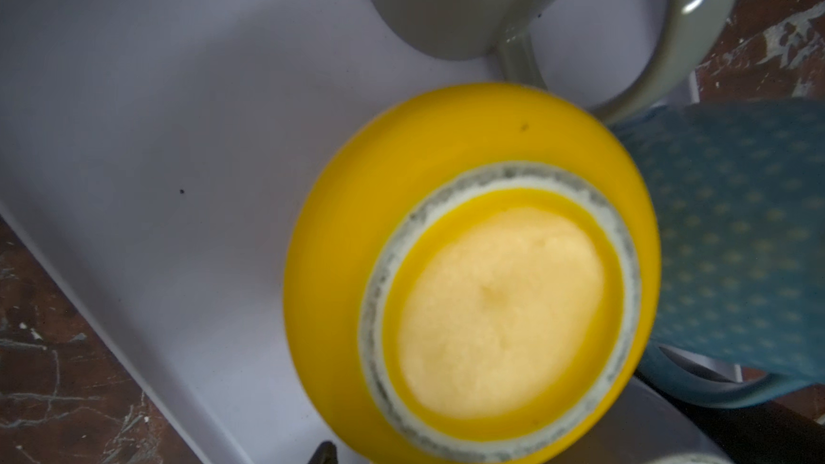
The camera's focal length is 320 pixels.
Query: If the yellow mug at (x=478, y=150) stays put, must the gripper move to the right to align with it?
A. No B. Yes
Result: B
Query: The yellow mug at (x=478, y=150) doesn't move. Which way, right or left, does the blue dotted mug at (x=744, y=167) need to travel in the image to reach it?
A. left B. right
Result: A
Query: which way vertically in the image should the gripper go to move toward the blue dotted mug at (x=744, y=167), down or up?
A. down B. up
Result: B
